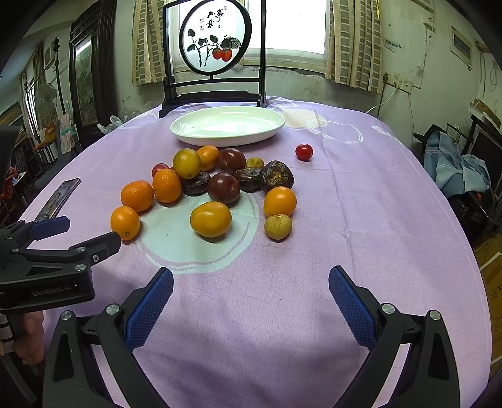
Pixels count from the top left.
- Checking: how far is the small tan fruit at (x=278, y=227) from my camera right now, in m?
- Somewhere near 0.19 m.
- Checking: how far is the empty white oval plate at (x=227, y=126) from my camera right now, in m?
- Somewhere near 0.43 m.
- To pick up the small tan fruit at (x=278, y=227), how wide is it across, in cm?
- I'd put it at 3 cm.
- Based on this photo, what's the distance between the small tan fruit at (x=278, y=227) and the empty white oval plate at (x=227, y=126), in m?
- Somewhere around 0.34 m.
